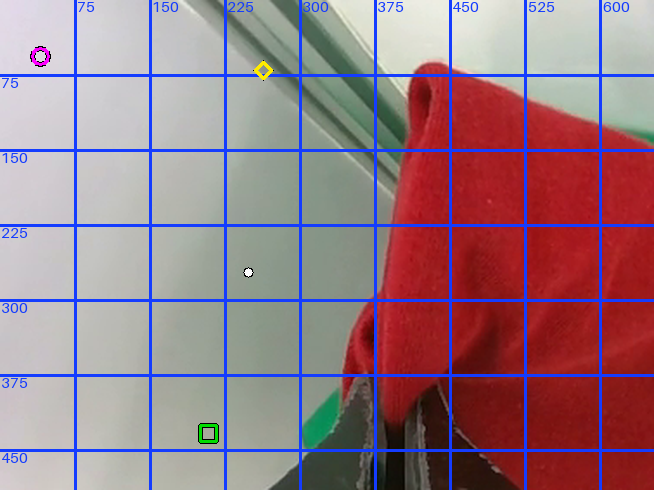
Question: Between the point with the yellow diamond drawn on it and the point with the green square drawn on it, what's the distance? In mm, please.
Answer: 162

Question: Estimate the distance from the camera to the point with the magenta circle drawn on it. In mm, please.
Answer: 226

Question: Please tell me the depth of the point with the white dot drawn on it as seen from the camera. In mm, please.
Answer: 312

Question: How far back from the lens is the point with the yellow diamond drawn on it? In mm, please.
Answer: 295

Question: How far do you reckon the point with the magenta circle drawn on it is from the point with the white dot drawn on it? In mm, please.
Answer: 123

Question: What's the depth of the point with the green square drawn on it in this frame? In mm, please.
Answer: 312

